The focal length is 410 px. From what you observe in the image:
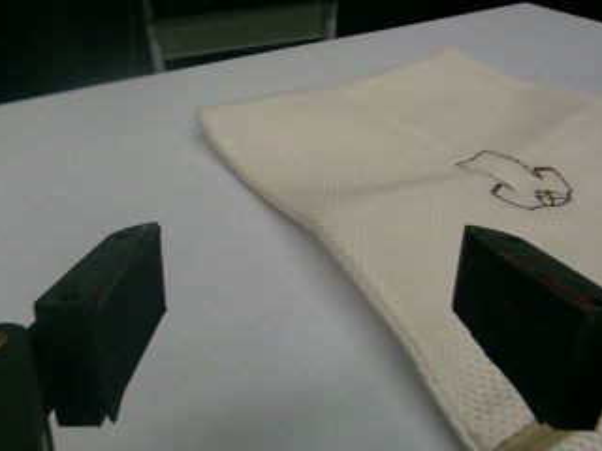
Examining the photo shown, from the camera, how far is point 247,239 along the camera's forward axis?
8.99 inches

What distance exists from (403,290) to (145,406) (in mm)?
129

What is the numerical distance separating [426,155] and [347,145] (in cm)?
5.6

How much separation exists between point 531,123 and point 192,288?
0.299 meters

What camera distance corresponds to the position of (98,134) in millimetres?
302

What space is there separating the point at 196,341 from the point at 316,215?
0.315 feet

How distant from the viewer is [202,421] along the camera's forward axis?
0.155 meters

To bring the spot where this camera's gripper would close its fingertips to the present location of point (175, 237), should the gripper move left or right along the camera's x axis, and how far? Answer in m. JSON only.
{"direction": "left", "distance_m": 0.072}

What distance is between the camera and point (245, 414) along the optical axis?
0.158 m

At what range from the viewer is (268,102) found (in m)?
0.327

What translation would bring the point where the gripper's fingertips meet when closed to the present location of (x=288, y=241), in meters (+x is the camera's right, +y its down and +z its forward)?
(-0.008, 0.001, 0.116)

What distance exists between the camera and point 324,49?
1.472ft

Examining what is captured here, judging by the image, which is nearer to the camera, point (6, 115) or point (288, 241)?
point (288, 241)

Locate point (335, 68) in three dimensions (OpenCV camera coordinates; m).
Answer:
(0.034, -0.156, 0.410)

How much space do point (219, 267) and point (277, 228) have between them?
44 mm

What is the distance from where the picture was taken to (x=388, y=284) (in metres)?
0.207

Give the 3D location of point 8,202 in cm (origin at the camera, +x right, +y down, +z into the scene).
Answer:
(-18.2, -1.5, 23.9)

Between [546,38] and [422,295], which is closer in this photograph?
[422,295]

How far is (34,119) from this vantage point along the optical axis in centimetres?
31.5

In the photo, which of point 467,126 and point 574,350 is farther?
point 467,126

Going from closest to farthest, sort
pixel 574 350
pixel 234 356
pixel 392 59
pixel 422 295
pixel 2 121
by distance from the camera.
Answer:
1. pixel 574 350
2. pixel 234 356
3. pixel 422 295
4. pixel 2 121
5. pixel 392 59

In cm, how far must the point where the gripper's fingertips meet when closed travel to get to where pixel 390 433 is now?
9.0

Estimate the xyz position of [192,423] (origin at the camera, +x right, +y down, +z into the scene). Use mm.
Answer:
(-42, 76, 154)

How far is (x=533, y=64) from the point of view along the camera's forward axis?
436 millimetres

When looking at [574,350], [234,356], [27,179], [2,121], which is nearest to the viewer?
[574,350]

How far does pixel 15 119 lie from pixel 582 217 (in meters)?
0.412

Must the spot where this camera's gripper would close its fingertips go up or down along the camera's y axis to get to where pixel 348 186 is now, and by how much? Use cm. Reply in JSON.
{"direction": "up", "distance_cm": 3.3}
